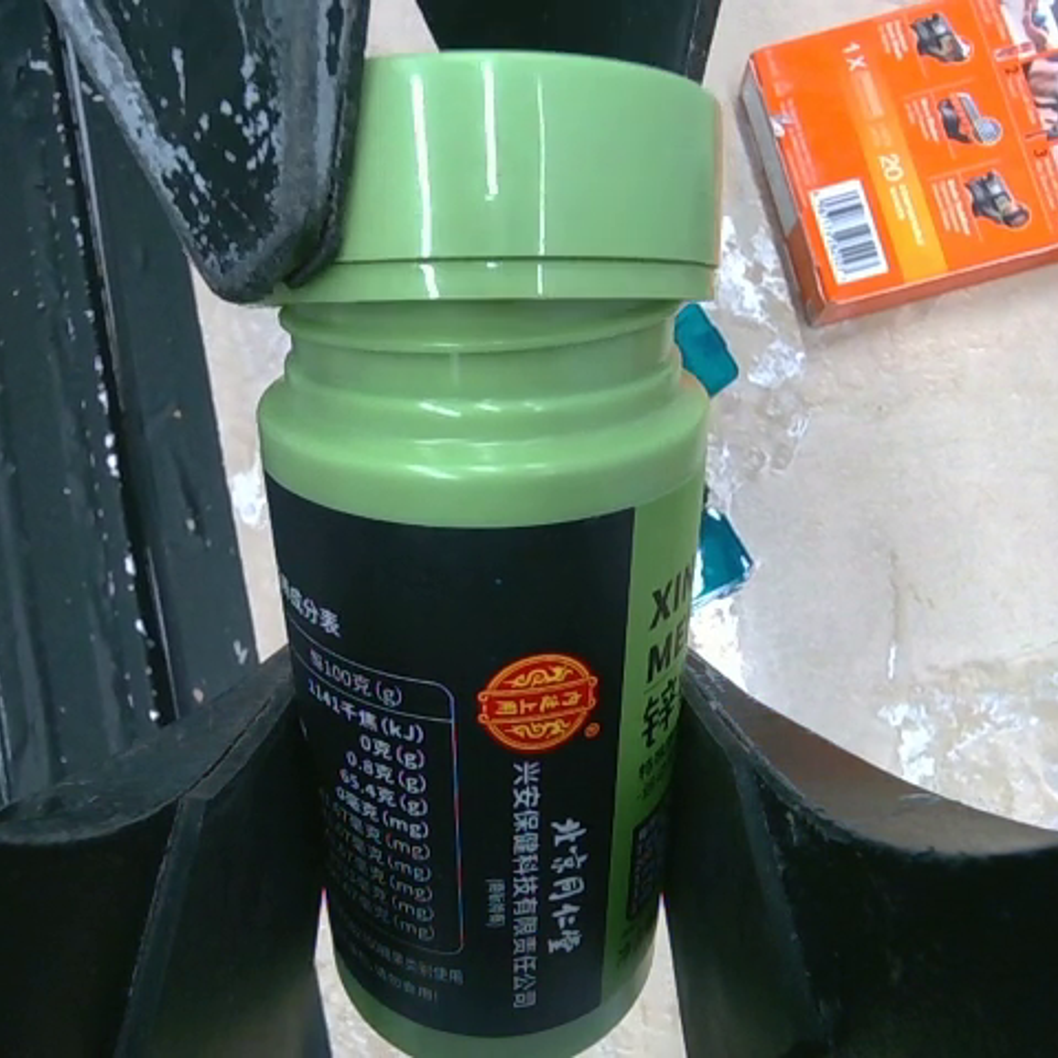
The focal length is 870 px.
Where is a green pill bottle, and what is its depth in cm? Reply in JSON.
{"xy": [481, 419], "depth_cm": 7.6}
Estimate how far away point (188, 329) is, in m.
0.341
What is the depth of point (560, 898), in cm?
10.1
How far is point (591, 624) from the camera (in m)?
0.085
